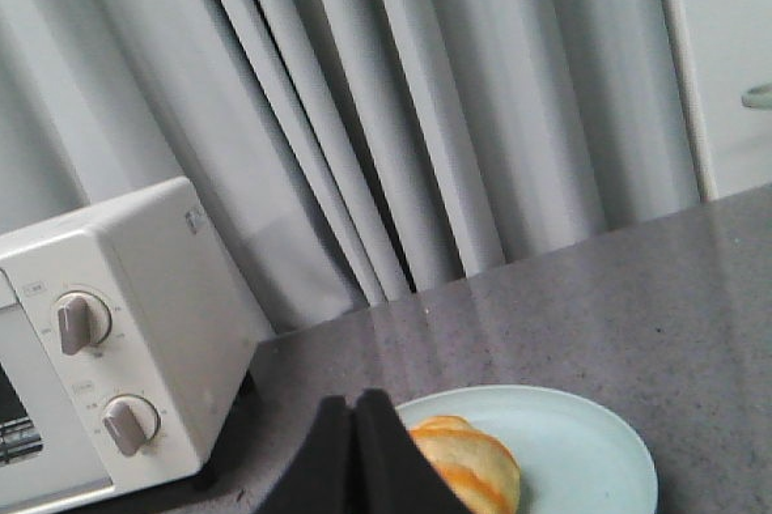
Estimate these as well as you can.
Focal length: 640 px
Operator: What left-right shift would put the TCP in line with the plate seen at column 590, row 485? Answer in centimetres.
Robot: right by 12.1 cm
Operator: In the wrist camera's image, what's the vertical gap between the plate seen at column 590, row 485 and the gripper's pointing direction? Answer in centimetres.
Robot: down by 15.0 cm
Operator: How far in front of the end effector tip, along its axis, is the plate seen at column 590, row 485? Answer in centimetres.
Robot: 16.9 cm
